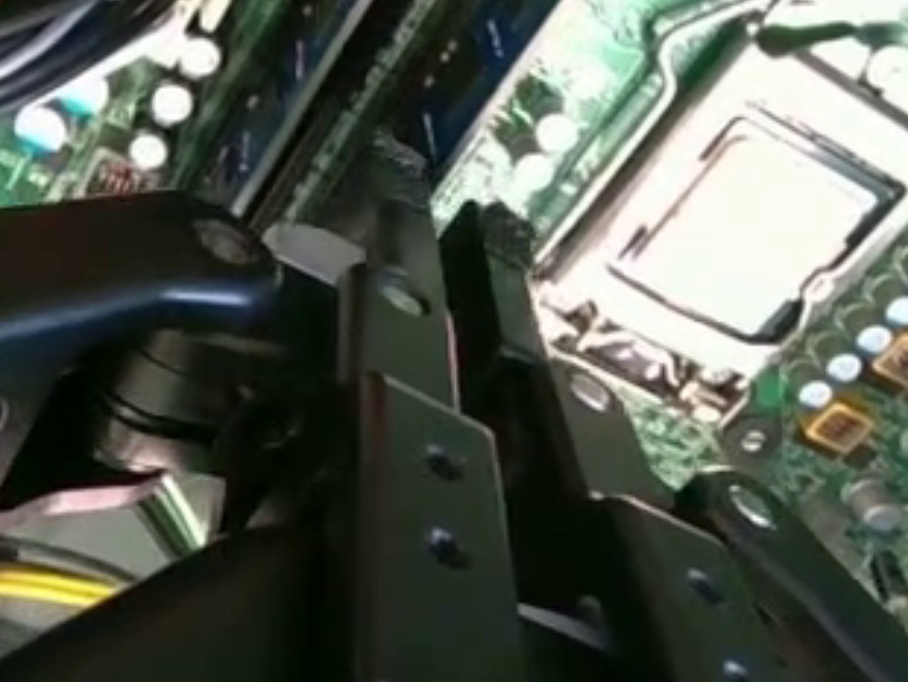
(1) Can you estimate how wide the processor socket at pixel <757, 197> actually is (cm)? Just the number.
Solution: 5.5
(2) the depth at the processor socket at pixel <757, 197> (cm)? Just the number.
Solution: 18.9
